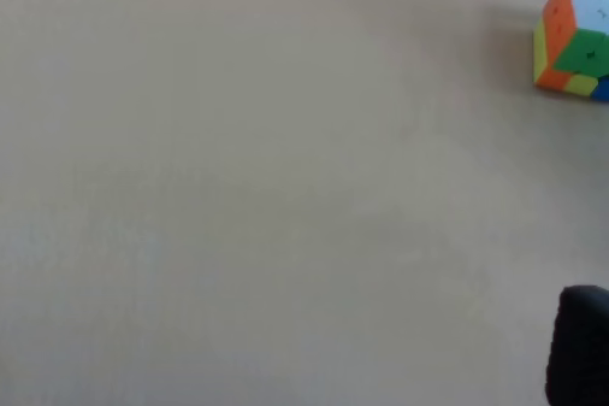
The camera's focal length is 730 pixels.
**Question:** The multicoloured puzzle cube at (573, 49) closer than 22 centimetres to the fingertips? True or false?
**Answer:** false

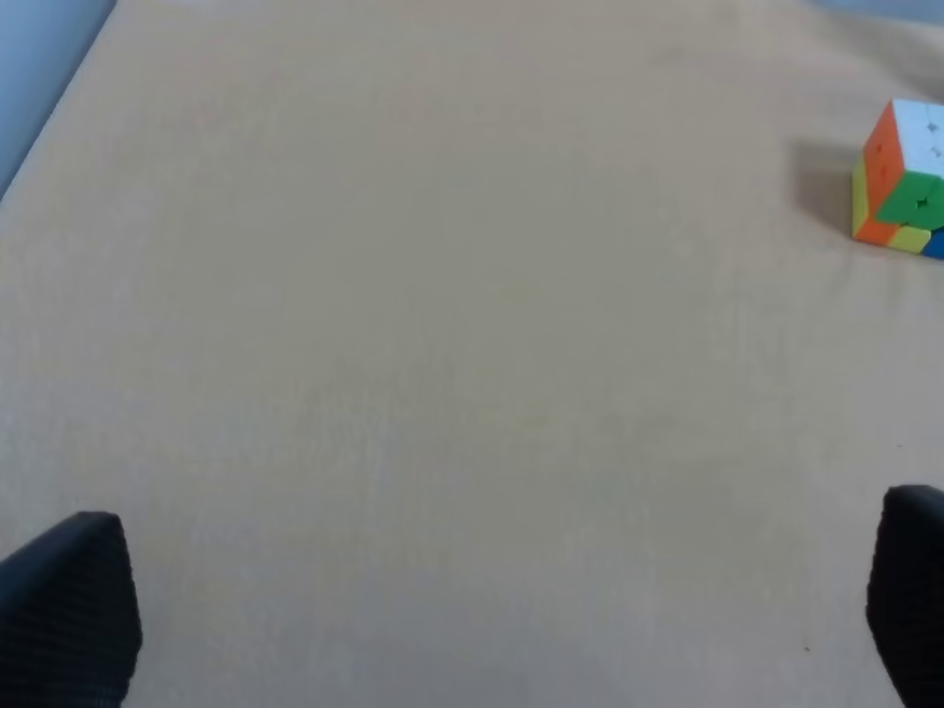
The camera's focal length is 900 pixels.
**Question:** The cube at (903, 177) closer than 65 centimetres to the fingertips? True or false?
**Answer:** true

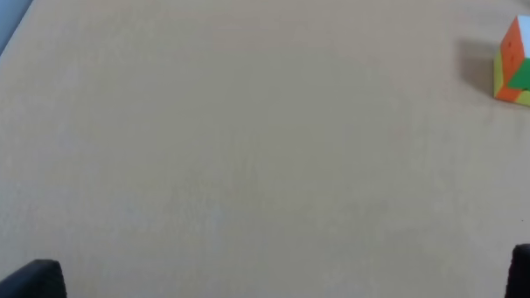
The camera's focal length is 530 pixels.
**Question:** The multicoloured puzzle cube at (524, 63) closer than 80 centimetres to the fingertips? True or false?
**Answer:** true

